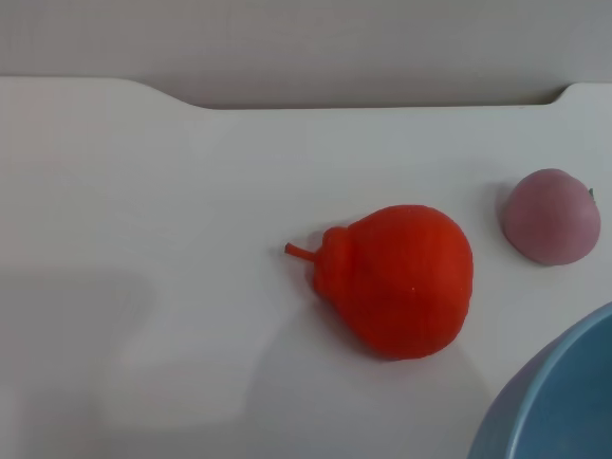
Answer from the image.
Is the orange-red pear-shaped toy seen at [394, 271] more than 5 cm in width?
yes
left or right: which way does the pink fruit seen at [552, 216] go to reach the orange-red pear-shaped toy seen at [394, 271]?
left
